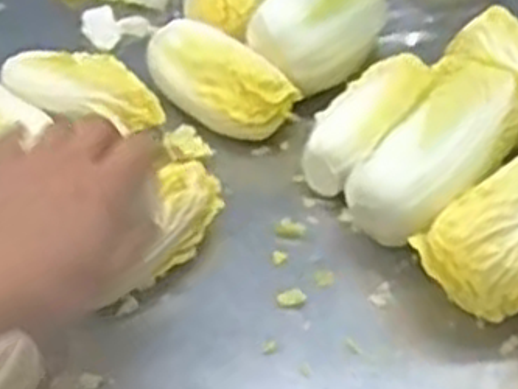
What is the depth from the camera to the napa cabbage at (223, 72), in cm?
74.5
